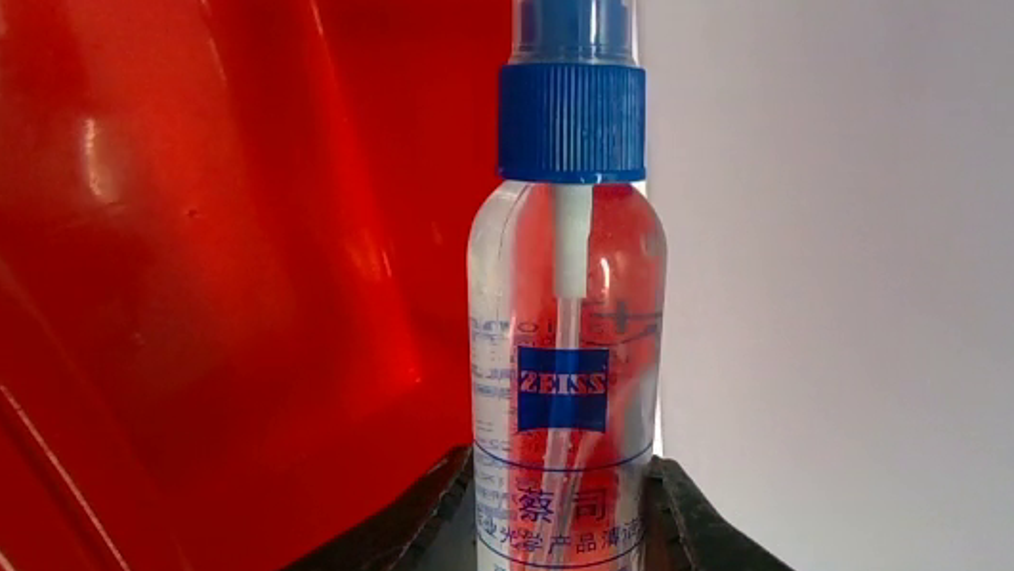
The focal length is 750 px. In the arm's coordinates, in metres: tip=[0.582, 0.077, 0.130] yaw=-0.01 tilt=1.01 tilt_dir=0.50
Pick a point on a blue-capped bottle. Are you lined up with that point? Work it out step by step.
Blue-capped bottle: pixel (566, 254)
Going straight down, the gripper lands at: (262, 344)
Offset right in the picture ≈ -0.016 m, ignoring height (the point only appears right of the landing spot because of the viewpoint)
Offset up in the picture ≈ 0.050 m
Picture right, in the arm's axes = (cos(yaw), sin(yaw)) = (cos(-0.01), sin(-0.01)) = (1.000, -0.010)
Picture up, in the arm's axes = (-sin(yaw), cos(yaw)) = (0.010, 1.000)
Move = offset right · picture right + offset up · picture up = -0.016 · (1.000, -0.010) + 0.050 · (0.010, 1.000) = (-0.015, 0.050) m
Target = tip + move = (0.582, 0.077) + (-0.015, 0.050) = (0.567, 0.127) m
Length of the move = √((-0.015)² + 0.050²) = 0.052 m
Lined up (within 0.02 m)? 0.052 ≥ 0.02, so no
